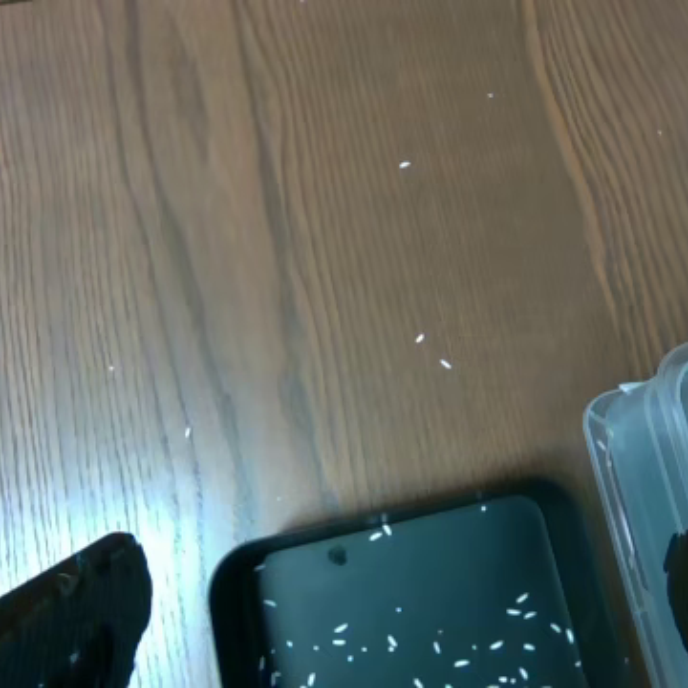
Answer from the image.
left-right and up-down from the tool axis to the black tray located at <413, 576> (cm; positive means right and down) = 0.5, 18.4
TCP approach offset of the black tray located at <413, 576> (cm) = 17.3
